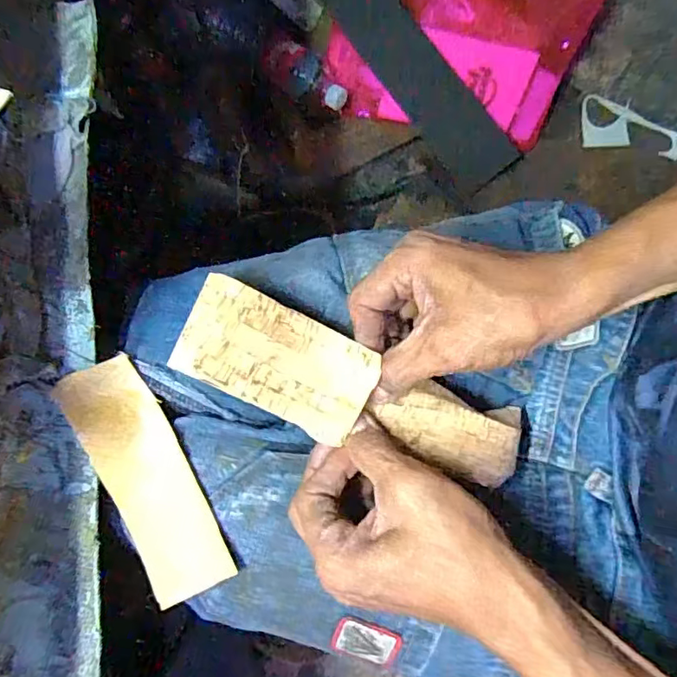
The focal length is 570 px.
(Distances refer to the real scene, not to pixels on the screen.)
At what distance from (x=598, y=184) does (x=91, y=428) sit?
38.39 inches

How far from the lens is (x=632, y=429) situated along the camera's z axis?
1.083 feet

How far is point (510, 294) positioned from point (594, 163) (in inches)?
34.16

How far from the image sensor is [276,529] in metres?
0.353

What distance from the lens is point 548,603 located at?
0.876ft

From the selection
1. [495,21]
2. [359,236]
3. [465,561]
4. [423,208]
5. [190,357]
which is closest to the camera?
[465,561]

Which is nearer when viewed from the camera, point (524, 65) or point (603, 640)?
point (603, 640)

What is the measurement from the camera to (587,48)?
1015mm

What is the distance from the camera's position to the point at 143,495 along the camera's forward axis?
0.351 metres

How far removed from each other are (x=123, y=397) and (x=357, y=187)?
708 millimetres

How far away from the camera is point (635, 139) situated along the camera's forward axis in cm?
103.6

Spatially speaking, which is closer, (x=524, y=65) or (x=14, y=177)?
(x=14, y=177)

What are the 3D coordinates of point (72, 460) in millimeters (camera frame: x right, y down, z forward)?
(-170, 78, 357)

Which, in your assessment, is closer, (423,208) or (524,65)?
(524,65)

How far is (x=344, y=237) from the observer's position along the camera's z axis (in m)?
0.405

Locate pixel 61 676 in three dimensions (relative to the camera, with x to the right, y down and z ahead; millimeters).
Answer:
(-168, 205, 343)

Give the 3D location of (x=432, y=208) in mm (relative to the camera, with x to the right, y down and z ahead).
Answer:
(165, -231, 1006)

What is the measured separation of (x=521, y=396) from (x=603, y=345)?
0.199ft

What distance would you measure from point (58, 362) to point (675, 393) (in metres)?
0.357

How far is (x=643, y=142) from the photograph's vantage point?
1038 millimetres

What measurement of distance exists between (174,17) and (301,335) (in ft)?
2.289

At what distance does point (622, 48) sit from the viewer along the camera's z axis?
1.021 metres

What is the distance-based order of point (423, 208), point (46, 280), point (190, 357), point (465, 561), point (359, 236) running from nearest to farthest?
1. point (465, 561)
2. point (190, 357)
3. point (46, 280)
4. point (359, 236)
5. point (423, 208)
